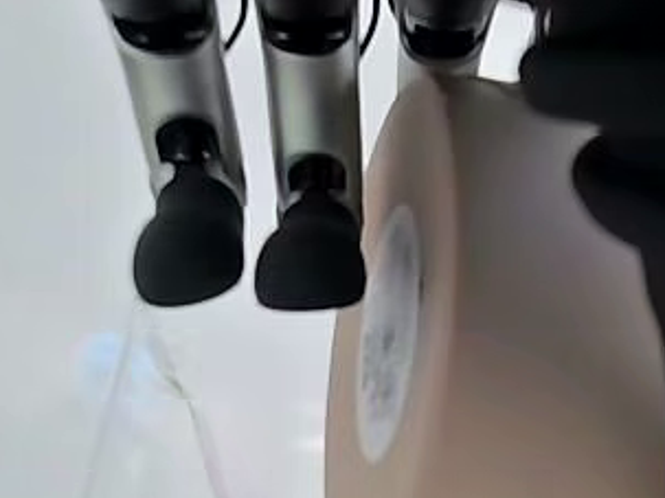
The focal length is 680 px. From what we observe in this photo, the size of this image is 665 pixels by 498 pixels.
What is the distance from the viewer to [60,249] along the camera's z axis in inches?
22.79

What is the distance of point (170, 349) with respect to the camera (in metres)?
0.592

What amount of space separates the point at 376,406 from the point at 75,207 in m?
0.524

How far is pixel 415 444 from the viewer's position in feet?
0.303

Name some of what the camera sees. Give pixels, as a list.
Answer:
- cup (501, 424)

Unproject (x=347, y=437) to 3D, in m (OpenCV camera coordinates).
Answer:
(0.003, 0.037, 0.132)

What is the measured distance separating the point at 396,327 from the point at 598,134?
48 millimetres

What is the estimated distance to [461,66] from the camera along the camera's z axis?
129 millimetres

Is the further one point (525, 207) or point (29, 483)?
point (29, 483)

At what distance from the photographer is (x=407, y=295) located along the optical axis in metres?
0.110

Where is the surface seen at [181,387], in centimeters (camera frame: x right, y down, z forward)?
(-12.5, 11.7, 58.6)

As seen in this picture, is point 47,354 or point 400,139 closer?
point 400,139

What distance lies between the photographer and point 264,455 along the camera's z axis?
59.8 cm

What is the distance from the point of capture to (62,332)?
1.840ft

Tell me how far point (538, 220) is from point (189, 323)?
0.538 m

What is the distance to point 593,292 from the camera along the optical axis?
8.8 centimetres

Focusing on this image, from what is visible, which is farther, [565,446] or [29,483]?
[29,483]

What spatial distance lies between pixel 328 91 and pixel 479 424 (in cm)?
6.8
